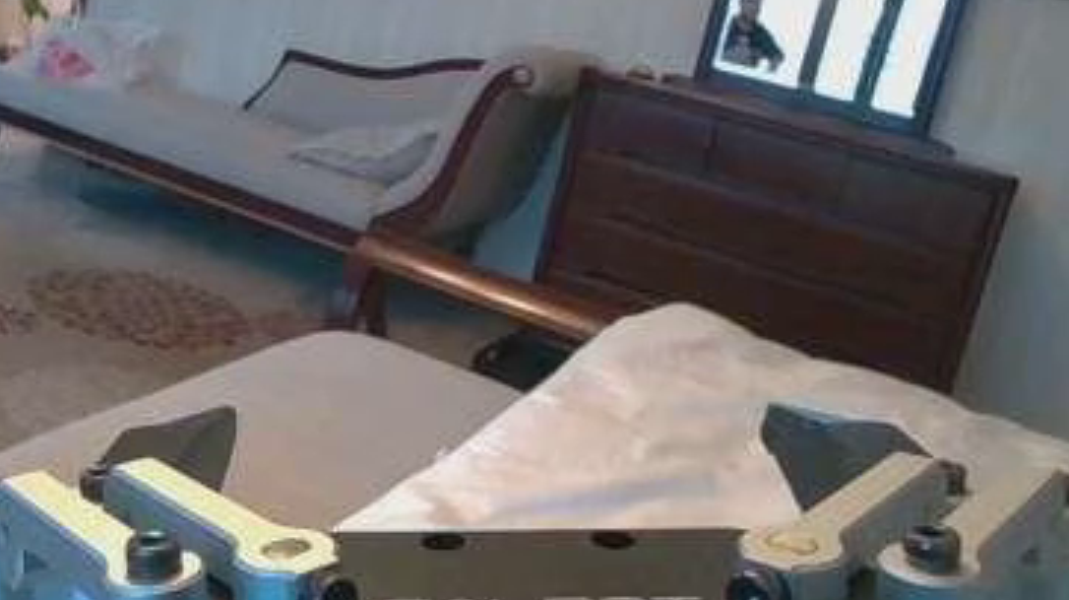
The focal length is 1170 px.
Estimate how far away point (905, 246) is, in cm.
395.5
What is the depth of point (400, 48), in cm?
518.1
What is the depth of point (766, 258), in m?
4.142
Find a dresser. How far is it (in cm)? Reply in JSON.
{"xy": [840, 237], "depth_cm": 404.1}
